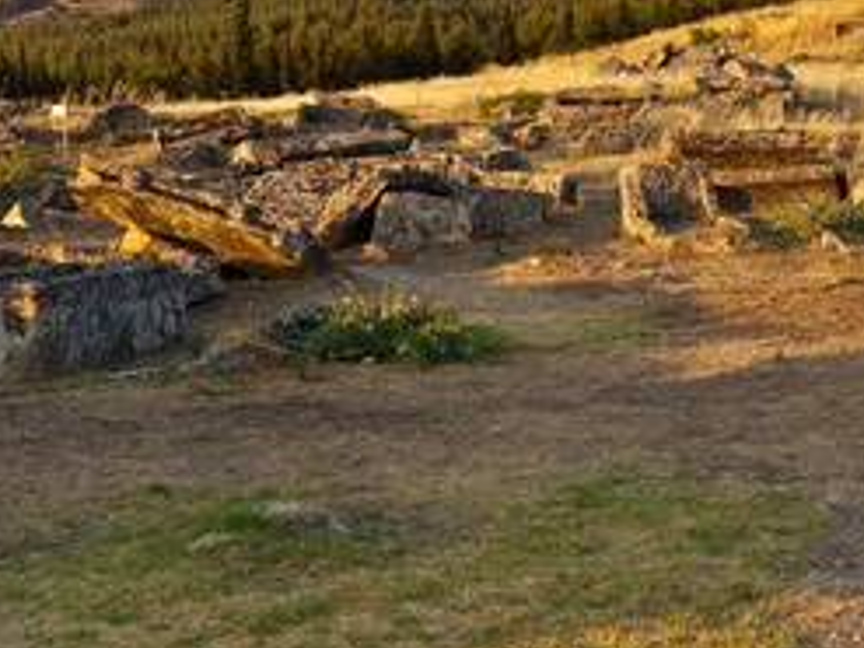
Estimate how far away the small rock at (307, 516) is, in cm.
695.3
